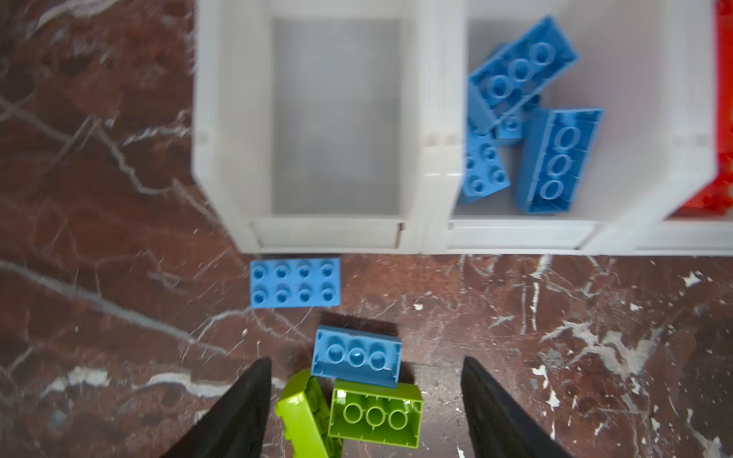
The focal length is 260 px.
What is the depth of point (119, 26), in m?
0.204
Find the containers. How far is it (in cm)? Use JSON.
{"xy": [329, 237], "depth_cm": 16.6}
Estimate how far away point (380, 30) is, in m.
0.201
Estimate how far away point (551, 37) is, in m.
0.157
